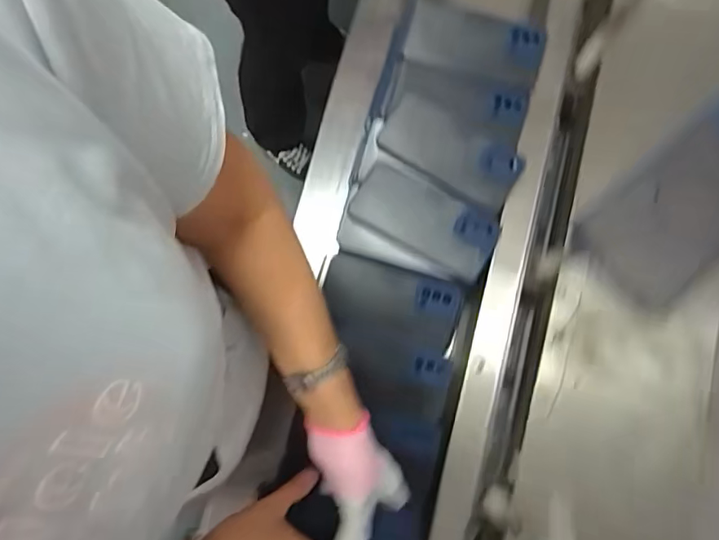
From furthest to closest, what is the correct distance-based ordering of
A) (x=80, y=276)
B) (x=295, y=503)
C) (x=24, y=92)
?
(x=295, y=503)
(x=80, y=276)
(x=24, y=92)

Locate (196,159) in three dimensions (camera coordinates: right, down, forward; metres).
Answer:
(-0.089, -0.060, 0.279)

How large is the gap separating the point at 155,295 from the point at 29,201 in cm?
6.6

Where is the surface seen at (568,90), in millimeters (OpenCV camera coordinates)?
(262, -224, 641)

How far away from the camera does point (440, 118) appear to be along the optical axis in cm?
59.2

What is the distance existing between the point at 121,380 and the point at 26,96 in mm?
110

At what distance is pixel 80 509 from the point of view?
0.708 feet

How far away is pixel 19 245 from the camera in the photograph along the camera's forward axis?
0.171 meters

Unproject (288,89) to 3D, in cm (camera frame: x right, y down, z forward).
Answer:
(-17.9, -45.8, 130.0)

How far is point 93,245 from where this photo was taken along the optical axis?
19.5 centimetres

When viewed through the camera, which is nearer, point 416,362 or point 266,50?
point 416,362

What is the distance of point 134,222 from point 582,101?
585mm

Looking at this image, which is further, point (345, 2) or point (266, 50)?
point (345, 2)

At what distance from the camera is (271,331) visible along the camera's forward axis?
40.2cm

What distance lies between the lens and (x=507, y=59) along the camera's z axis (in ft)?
1.963

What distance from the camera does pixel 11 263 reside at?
0.553 ft

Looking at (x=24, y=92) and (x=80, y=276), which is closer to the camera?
(x=24, y=92)

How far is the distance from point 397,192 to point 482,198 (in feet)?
0.310

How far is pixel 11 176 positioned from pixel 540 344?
0.551 m

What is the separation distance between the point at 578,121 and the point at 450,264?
10.04 inches

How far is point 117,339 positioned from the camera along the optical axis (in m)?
0.205

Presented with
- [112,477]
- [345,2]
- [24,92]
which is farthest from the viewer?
[345,2]

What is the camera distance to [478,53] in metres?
0.600
